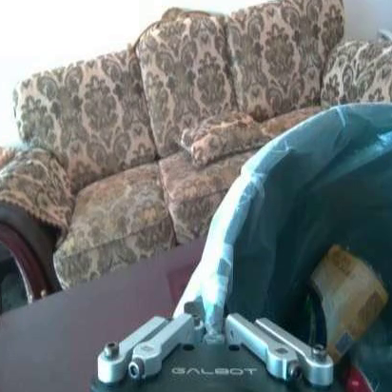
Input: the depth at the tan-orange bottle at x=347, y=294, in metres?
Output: 0.27 m
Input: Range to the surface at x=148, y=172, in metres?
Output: 1.73 m
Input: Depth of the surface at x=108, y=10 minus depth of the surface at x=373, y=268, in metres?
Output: 1.69 m
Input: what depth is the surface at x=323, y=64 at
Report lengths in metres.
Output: 1.96 m
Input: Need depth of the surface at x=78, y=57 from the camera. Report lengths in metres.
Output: 1.99 m
